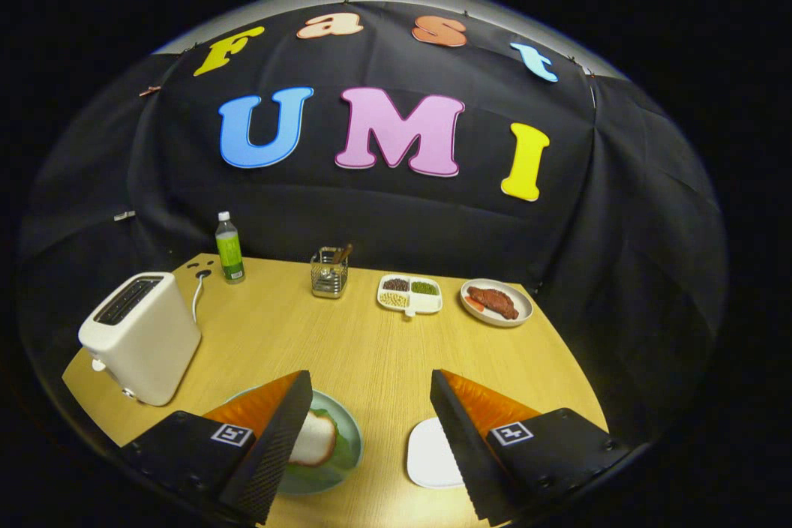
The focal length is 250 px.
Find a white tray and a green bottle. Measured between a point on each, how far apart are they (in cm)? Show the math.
White tray: pixel (424, 302), depth: about 55.5 cm
Green bottle: pixel (228, 241), depth: about 55.2 cm
Gap across the image: about 52.7 cm
Depth gap = 55.5 - 55.2 = 0.3 cm
Total distance = sqrt(gap across the image^2 + depth gap^2) = sqrt(52.7^2 + 0.3^2) = 52.7 cm
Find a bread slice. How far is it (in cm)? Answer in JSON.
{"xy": [314, 445], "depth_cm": 22.5}
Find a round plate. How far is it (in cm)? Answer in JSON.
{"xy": [487, 316], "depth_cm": 49.6}
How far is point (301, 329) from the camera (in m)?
0.474
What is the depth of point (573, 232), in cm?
67.2
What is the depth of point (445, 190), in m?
0.634
